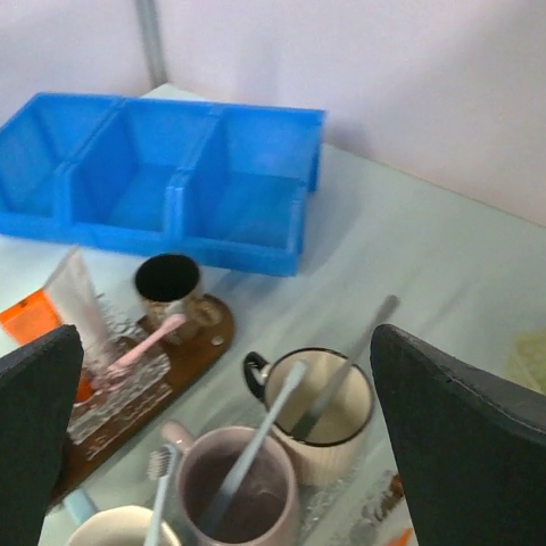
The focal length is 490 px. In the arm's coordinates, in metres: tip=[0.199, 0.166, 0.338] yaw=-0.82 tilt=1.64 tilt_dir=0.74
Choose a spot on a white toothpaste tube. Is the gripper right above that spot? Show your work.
White toothpaste tube: pixel (82, 300)
Where the gripper would land: below the image
Error right in the image ≈ -0.141 m
Error up in the image ≈ 0.178 m
Image right, in the arm's axes = (cos(yaw), sin(yaw)) = (cos(-0.82), sin(-0.82)) = (0.682, -0.731)
Image up, in the arm's axes = (-sin(yaw), cos(yaw)) = (0.731, 0.682)
Move = error right · image right + error up · image up = -0.141 · (0.682, -0.731) + 0.178 · (0.731, 0.682) = (0.034, 0.224) m
Target = tip + move = (0.199, 0.166) + (0.034, 0.224) = (0.233, 0.390) m
Length of the move = √(0.034² + 0.224²) = 0.227 m
Lined up (within 0.02 m)? 0.227 ≥ 0.02, so no
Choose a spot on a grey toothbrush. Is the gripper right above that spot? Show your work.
Grey toothbrush: pixel (331, 388)
Where the gripper would land: below the image
Error right in the image ≈ 0.062 m
Error up in the image ≈ 0.122 m
Image right, in the arm's axes = (cos(yaw), sin(yaw)) = (cos(-0.82), sin(-0.82)) = (0.682, -0.731)
Image up, in the arm's axes = (-sin(yaw), cos(yaw)) = (0.731, 0.682)
Move = error right · image right + error up · image up = 0.062 · (0.682, -0.731) + 0.122 · (0.731, 0.682) = (0.131, 0.038) m
Target = tip + move = (0.199, 0.166) + (0.131, 0.038) = (0.330, 0.204) m
Length of the move = √(0.131² + 0.038²) = 0.136 m
Lined up (within 0.02 m)? 0.136 ≥ 0.02, so no
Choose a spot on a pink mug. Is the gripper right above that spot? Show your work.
Pink mug: pixel (246, 491)
Where the gripper would land: below the image
Error right in the image ≈ -0.016 m
Error up in the image ≈ 0.062 m
Image right, in the arm's axes = (cos(yaw), sin(yaw)) = (cos(-0.82), sin(-0.82)) = (0.682, -0.731)
Image up, in the arm's axes = (-sin(yaw), cos(yaw)) = (0.731, 0.682)
Move = error right · image right + error up · image up = -0.016 · (0.682, -0.731) + 0.062 · (0.731, 0.682) = (0.034, 0.054) m
Target = tip + move = (0.199, 0.166) + (0.034, 0.054) = (0.233, 0.220) m
Length of the move = √(0.034² + 0.054²) = 0.064 m
Lined up (within 0.02 m)? 0.064 ≥ 0.02, so no
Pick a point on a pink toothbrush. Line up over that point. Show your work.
Pink toothbrush: pixel (143, 342)
Where the gripper would land: below the image
Error right in the image ≈ -0.089 m
Error up in the image ≈ 0.145 m
Image right, in the arm's axes = (cos(yaw), sin(yaw)) = (cos(-0.82), sin(-0.82)) = (0.682, -0.731)
Image up, in the arm's axes = (-sin(yaw), cos(yaw)) = (0.731, 0.682)
Move = error right · image right + error up · image up = -0.089 · (0.682, -0.731) + 0.145 · (0.731, 0.682) = (0.045, 0.164) m
Target = tip + move = (0.199, 0.166) + (0.045, 0.164) = (0.244, 0.330) m
Length of the move = √(0.045² + 0.164²) = 0.170 m
Lined up before the move (within 0.02 m)? 0.170 ≥ 0.02, so no
